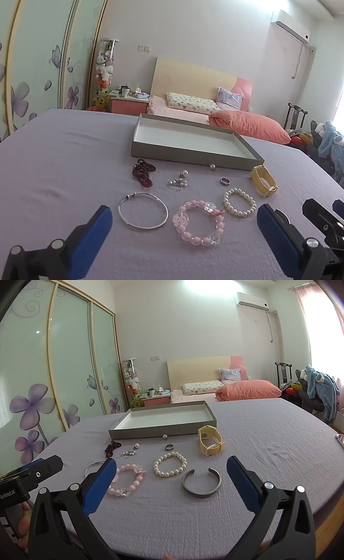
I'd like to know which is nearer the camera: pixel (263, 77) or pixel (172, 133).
pixel (172, 133)

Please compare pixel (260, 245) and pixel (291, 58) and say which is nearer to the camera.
pixel (260, 245)

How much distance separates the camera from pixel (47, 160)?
approx. 28.6 cm

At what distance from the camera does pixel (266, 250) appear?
approx. 19.2 cm

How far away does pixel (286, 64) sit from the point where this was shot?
approx. 239.2 cm

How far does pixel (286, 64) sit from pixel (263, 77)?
approx. 58.8 cm

